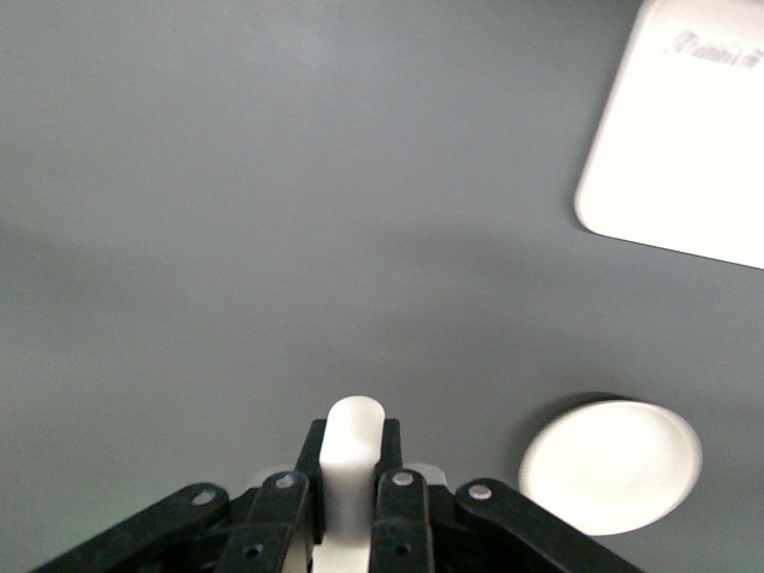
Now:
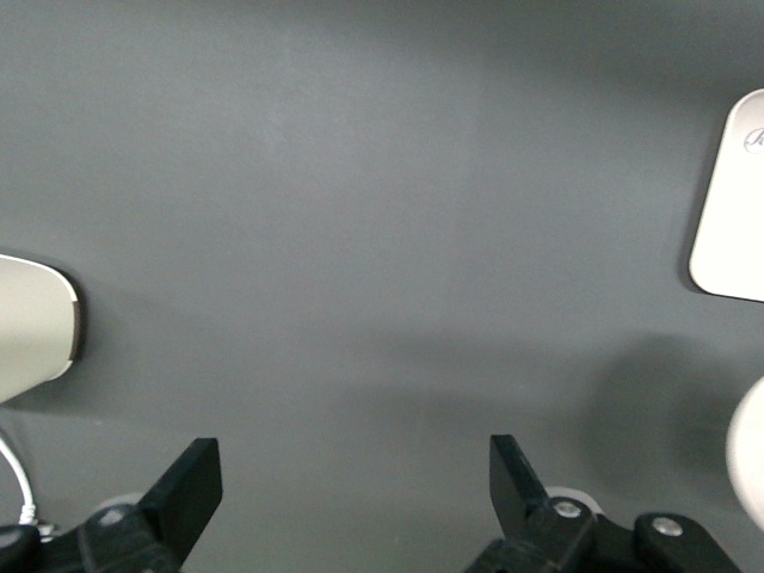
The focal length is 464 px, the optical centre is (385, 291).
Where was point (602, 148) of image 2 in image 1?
[484, 51]
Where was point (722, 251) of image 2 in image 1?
[618, 185]
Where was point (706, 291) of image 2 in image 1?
[597, 231]
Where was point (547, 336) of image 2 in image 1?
[415, 271]
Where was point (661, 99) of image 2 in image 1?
out of view
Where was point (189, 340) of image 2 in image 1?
[28, 257]
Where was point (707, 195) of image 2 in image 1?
[607, 116]
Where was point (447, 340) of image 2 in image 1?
[304, 271]
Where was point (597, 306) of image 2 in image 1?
[472, 241]
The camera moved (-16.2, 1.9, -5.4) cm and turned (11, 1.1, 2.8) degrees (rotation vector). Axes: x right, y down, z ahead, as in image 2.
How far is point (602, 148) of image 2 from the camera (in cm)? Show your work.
Same point in image 1: (484, 51)
Lens distortion: small
Corrected for the turn = (484, 51) rotated by (-11, -1.1, -2.8) degrees = (459, 152)
Parallax in x = 459 − 602 = -143 px
Pixels from centre = 459 − 385 = 74 px
Depth = (focal length × move right − pixels from centre × move ahead) ÷ parallax = (464 × (-16.2) − 74 × (-5.4)) ÷ (-143) = (-7516.8 − (-399.6)) ÷ (-143) = -7117.2 ÷ (-143) = 49.8 cm
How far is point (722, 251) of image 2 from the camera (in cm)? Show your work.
Same point in image 1: (618, 185)
Lens distortion: small
Corrected for the turn = (618, 185) rotated by (-11, -1.1, -2.8) degrees = (598, 266)
Parallax in x = 598 − 722 = -124 px
Pixels from centre = 598 − 385 = 213 px
Depth = (focal length × move right − pixels from centre × move ahead) ÷ parallax = (464 × (-16.2) − 213 × (-5.4)) ÷ (-124) = (-7516.8 − (-1150.2)) ÷ (-124) = -6366.6 ÷ (-124) = 51.3 cm
